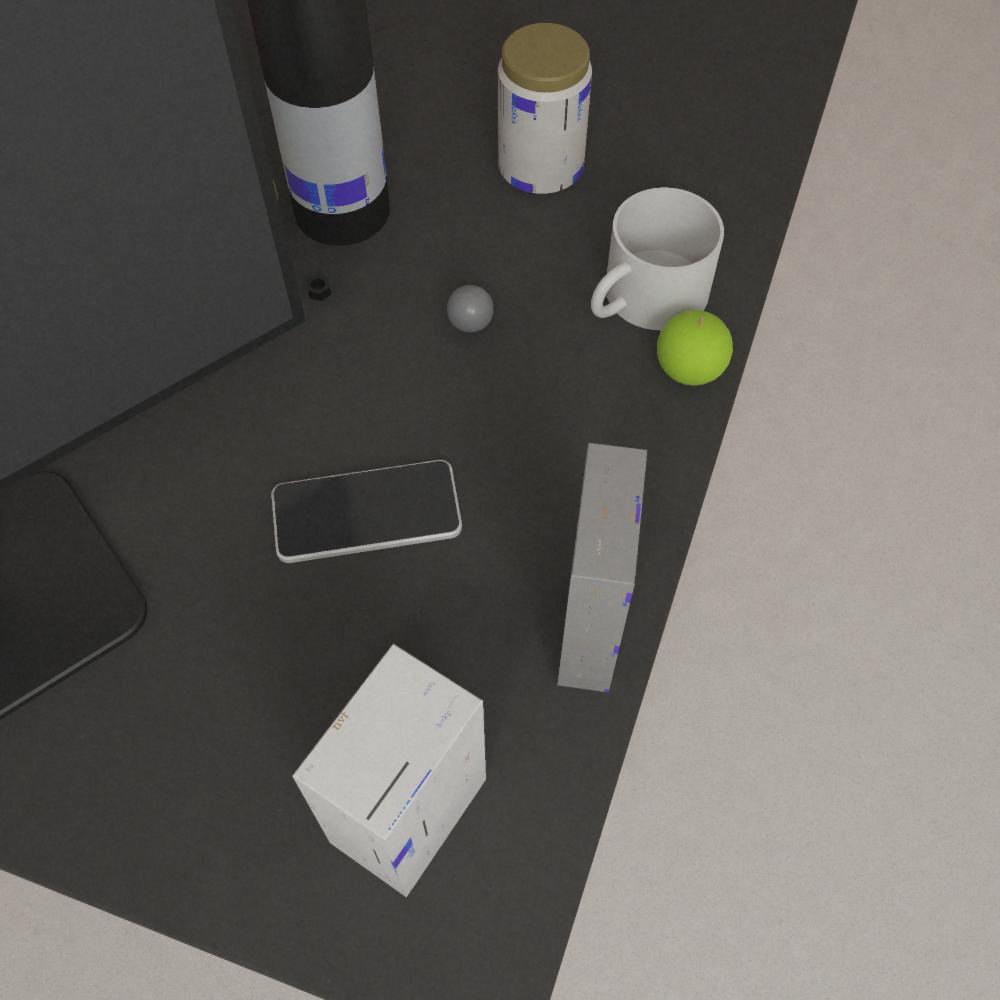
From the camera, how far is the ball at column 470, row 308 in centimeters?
92.8 centimetres

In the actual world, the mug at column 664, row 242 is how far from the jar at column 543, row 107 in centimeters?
15.8 centimetres

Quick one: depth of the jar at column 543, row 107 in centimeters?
94.8 centimetres

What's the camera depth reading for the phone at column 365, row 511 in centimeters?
86.2 centimetres

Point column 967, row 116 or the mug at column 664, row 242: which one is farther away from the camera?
Point column 967, row 116

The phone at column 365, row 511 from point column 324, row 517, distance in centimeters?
3.2 centimetres

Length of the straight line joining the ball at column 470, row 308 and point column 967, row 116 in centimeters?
170.4 centimetres

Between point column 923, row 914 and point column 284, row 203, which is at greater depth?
Point column 923, row 914

